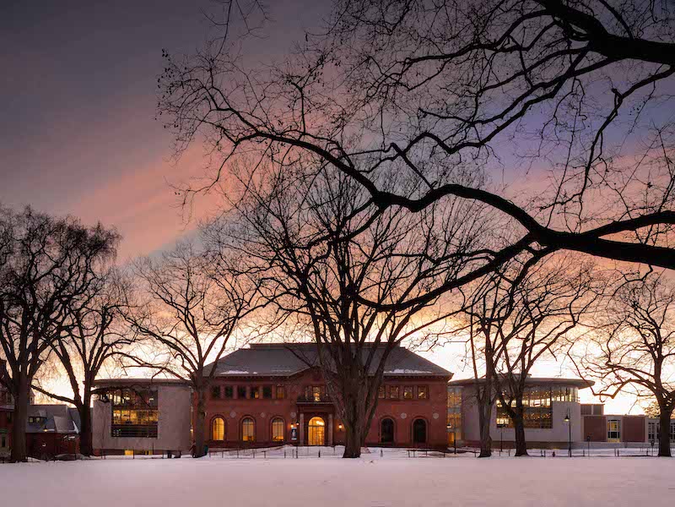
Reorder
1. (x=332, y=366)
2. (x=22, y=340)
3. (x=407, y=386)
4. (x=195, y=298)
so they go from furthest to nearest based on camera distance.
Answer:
(x=407, y=386), (x=332, y=366), (x=195, y=298), (x=22, y=340)

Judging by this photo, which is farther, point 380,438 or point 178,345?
point 380,438

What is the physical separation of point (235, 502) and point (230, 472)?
8.02m

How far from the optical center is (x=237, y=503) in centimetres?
1030

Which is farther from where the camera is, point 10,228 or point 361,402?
point 10,228

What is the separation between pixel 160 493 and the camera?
39.7ft

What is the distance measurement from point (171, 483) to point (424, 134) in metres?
9.12

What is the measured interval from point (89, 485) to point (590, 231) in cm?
1125

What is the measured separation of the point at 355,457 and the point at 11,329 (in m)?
18.7

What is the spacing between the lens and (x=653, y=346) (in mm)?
42625

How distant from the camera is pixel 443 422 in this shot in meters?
77.2

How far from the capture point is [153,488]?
42.7ft

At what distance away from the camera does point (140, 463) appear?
1025 inches

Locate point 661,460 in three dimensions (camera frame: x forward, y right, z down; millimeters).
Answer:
(33000, 15060, 9601)

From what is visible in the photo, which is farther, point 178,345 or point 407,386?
point 407,386

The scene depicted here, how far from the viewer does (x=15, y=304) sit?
33.5m

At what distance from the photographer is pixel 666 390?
152 ft

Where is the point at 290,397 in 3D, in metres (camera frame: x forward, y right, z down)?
(79.81, -5.27, 16.19)

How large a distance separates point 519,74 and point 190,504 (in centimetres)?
741

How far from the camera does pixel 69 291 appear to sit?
3675 cm

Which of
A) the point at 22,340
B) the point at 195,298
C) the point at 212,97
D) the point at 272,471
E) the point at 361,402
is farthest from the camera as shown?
the point at 195,298

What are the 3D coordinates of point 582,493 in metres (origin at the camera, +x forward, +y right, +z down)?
(12.05, 4.17, 4.07)

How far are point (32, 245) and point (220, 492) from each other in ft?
85.7
